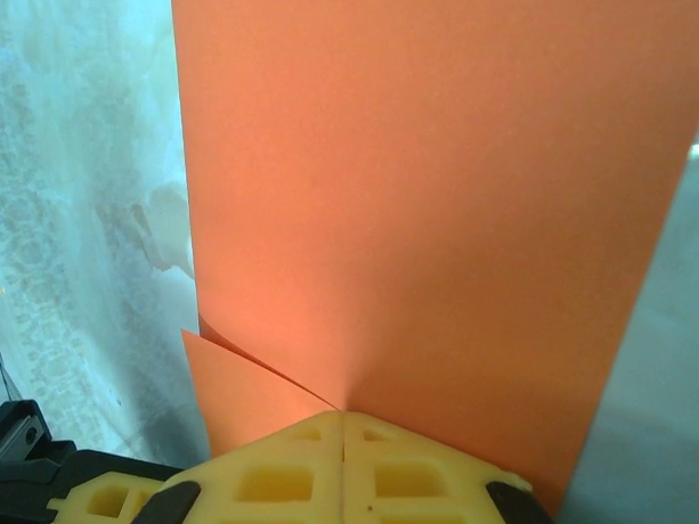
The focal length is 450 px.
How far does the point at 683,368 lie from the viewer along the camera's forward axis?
5.2 cm

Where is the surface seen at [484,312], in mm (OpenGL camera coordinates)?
(20, -7, -66)

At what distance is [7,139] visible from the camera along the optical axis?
244mm

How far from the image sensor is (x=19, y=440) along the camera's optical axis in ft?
0.488

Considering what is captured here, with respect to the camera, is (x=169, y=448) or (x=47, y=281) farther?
(x=47, y=281)

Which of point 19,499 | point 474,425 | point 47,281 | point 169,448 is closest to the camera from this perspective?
point 474,425

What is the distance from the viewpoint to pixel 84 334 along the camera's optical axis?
0.747ft

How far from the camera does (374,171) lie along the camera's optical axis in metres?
0.073

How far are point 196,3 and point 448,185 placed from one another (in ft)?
0.231

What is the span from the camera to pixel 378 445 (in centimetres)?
7.4

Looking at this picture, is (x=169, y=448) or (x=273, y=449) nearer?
(x=273, y=449)

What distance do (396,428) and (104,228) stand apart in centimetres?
14.1

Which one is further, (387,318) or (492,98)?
(387,318)

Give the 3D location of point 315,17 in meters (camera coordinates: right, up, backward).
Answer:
(-0.006, 0.040, -0.074)

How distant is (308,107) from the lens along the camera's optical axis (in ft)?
0.262

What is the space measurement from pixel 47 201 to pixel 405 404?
8.53 inches

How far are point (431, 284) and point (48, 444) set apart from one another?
0.165 m

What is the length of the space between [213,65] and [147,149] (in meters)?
0.044

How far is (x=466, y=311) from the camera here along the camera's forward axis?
0.223ft

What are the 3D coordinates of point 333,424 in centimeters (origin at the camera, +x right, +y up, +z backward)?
(-0.3, -3.0, -8.2)

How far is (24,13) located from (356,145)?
0.182m

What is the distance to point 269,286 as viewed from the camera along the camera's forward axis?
101 millimetres

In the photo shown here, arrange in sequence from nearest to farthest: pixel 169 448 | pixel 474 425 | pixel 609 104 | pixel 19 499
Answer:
pixel 609 104, pixel 474 425, pixel 19 499, pixel 169 448
